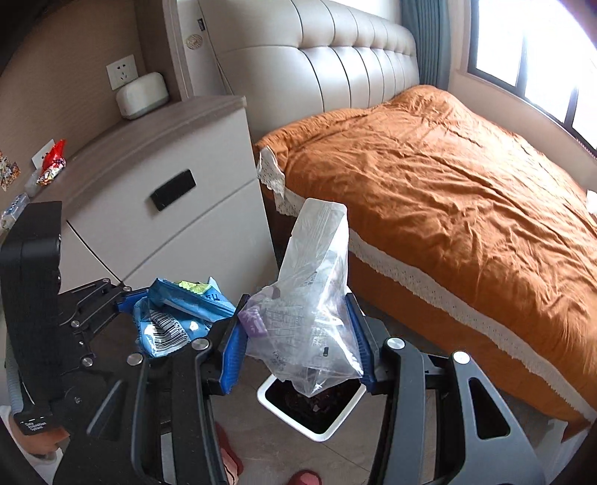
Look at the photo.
Q: Tell me the distance from the viewpoint to the white cabinet at (168, 209). Roughly is fine.
A: The white cabinet at (168, 209) sits about 320 mm away.
Q: Checking: how far is the orange cover at (448, 179) from my camera right now? Roughly is fine.
A: Looks like 585 mm.
Q: Between the white box at (142, 95) and the white-rimmed trash bin at (317, 429), which is further from where the shot was taken?
A: The white-rimmed trash bin is the farther one.
Q: Is the point at (472, 288) at a shallower depth than the point at (398, 366)?
A: no
Q: Estimate the distance between the camera and the point at (218, 172). Roughly is fine.
A: About 362 mm.
Q: Distance of the point at (400, 242) from the lens? Roughly is fine.
A: Roughly 502 mm from the viewpoint.
Q: From the camera, how far is the point at (127, 305)? Roughly is fine.
A: The depth is 143 mm.
